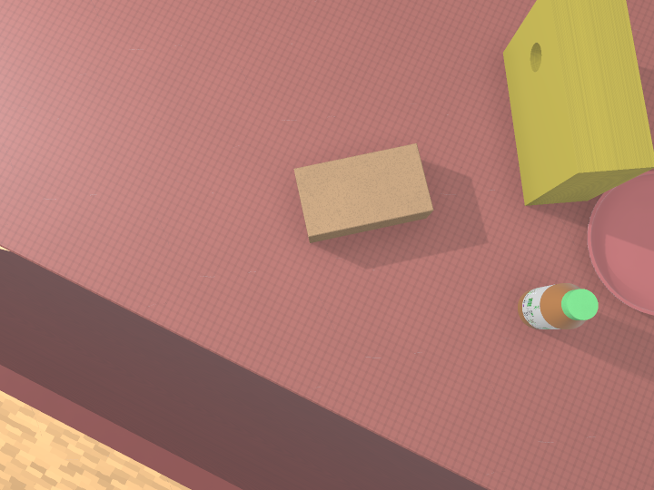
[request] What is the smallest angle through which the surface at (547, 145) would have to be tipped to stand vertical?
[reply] 0°
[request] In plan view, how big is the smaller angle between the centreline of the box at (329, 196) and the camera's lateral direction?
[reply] 12°
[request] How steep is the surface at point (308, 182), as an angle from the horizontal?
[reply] 0°
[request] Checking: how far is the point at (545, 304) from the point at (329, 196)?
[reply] 25.4 cm
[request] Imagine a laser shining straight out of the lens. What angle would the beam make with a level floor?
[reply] 81°
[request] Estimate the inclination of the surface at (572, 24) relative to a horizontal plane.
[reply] 0°
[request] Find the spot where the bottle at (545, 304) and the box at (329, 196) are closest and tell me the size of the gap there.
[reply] 14.2 cm
